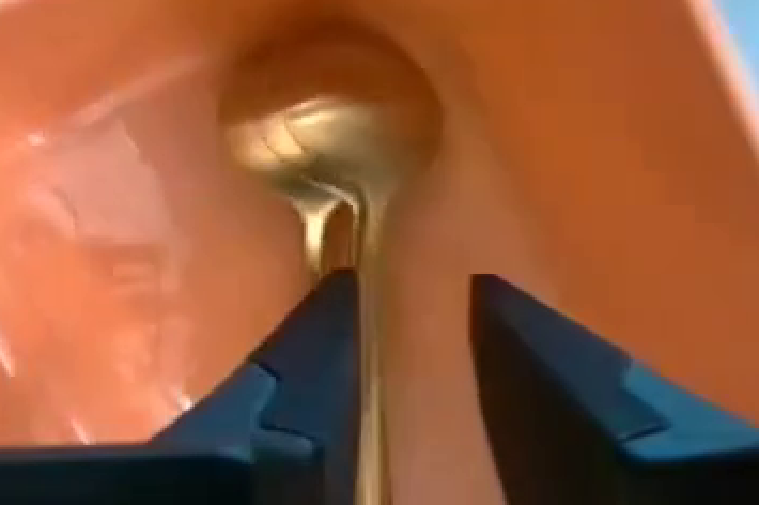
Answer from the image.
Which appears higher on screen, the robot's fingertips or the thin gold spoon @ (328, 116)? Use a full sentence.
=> The thin gold spoon @ (328, 116) is higher in the image.
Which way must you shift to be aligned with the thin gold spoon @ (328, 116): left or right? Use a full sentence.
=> To center on the thin gold spoon @ (328, 116), the arm must translate left.
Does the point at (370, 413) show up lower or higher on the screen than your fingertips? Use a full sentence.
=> The point at (370, 413) is lower in the photo.
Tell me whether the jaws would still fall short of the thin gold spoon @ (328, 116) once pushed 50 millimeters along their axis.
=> Nope
